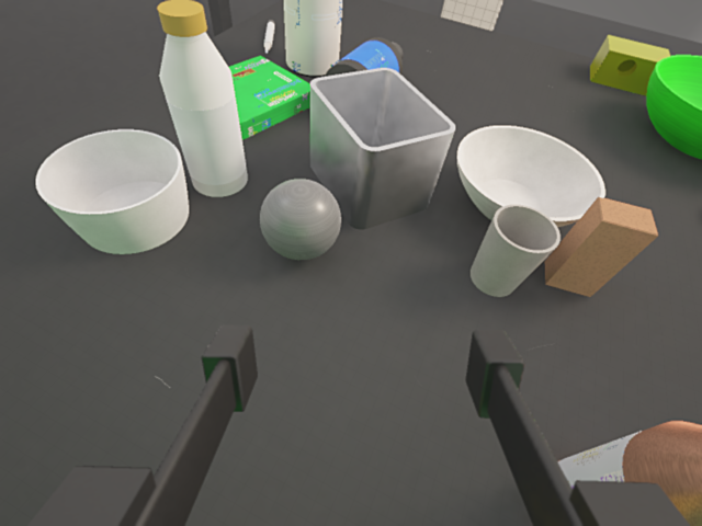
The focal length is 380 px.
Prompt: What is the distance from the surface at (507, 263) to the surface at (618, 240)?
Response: Approx. 0.082 m.

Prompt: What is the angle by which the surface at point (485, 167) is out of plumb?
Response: Approx. 42°.

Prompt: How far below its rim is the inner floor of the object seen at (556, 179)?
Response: Approx. 0.045 m.

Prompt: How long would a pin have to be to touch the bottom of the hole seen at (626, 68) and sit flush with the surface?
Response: Approx. 0.017 m.

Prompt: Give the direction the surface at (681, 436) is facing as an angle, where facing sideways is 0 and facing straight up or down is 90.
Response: Approx. 27°.

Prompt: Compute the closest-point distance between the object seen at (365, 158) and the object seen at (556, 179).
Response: Approx. 0.018 m.

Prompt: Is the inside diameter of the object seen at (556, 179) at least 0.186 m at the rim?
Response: No.

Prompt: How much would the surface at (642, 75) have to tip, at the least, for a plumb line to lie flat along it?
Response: Approx. 0°.

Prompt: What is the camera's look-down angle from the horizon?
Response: Approx. 52°.

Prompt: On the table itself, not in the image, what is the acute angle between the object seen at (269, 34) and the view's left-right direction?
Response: Approx. 87°.

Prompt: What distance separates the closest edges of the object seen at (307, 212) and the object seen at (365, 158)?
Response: Approx. 0.019 m.

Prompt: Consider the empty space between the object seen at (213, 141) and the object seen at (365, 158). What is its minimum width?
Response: Approx. 0.068 m.

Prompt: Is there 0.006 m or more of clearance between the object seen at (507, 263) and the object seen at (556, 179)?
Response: Yes.

